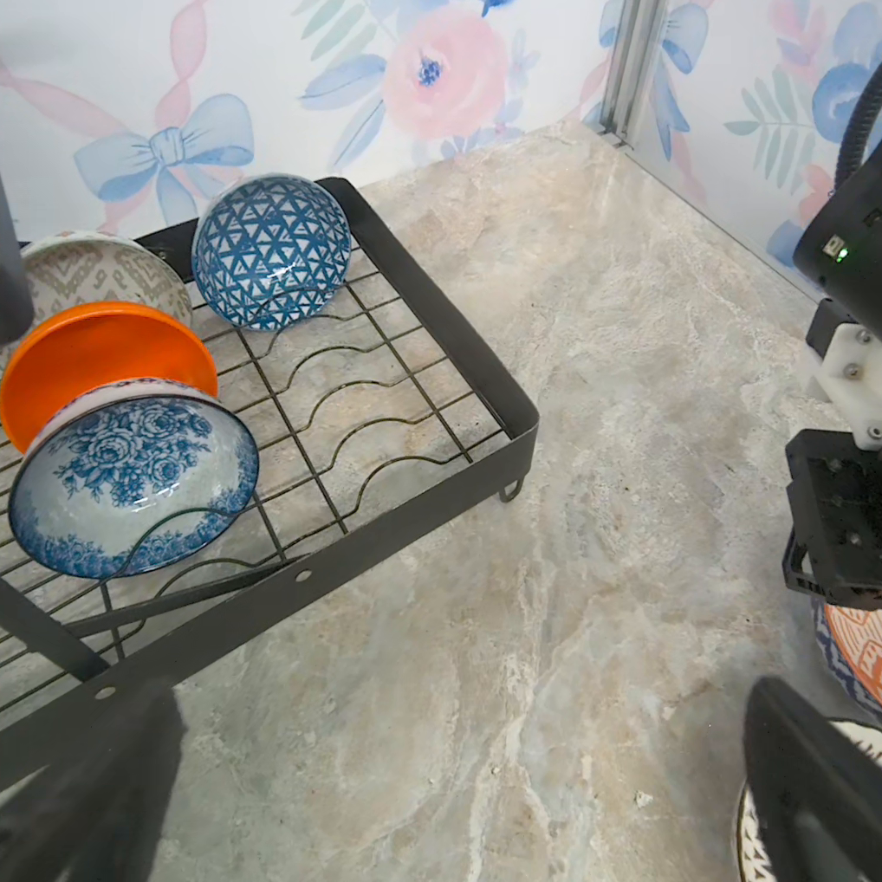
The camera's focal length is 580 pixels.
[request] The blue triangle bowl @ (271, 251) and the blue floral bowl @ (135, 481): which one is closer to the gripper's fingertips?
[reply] blue floral bowl
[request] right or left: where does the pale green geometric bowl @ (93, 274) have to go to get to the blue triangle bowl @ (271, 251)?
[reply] right
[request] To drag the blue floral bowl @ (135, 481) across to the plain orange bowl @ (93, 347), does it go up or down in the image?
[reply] up
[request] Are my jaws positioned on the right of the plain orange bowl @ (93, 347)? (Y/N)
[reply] Y
